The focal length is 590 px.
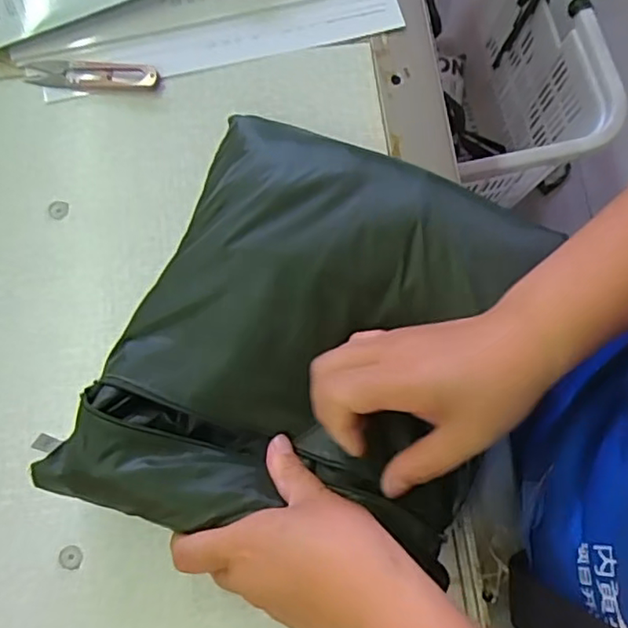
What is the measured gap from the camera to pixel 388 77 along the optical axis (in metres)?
0.461

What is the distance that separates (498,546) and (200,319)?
9.29 inches

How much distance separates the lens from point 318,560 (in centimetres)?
28.5

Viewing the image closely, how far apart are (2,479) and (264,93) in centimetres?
32.9

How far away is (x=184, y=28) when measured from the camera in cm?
46.2

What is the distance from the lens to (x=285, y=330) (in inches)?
14.11

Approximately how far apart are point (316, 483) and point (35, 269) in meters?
0.255

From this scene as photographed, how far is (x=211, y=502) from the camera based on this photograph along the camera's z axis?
0.323 meters

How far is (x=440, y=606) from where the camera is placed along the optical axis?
0.262 meters

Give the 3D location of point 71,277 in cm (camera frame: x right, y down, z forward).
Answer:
(-17.3, -2.6, 42.2)

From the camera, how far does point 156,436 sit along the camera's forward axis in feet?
1.076

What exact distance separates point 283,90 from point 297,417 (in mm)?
250

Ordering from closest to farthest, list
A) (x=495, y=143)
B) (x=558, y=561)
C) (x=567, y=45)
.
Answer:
(x=558, y=561), (x=567, y=45), (x=495, y=143)

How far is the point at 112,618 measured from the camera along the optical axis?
14.60 inches

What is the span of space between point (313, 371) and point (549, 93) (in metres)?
1.071

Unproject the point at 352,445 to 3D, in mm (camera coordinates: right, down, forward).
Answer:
(20, 68, 308)

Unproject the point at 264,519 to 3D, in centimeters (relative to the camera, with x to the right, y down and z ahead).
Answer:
(-2.6, 10.8, 31.2)

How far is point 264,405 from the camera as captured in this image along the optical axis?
1.173 ft

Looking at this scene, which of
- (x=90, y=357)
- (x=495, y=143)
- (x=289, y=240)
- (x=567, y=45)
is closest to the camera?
(x=289, y=240)

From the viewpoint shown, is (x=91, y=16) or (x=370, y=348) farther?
(x=91, y=16)

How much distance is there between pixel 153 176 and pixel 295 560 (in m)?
0.289

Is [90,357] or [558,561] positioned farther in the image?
[90,357]
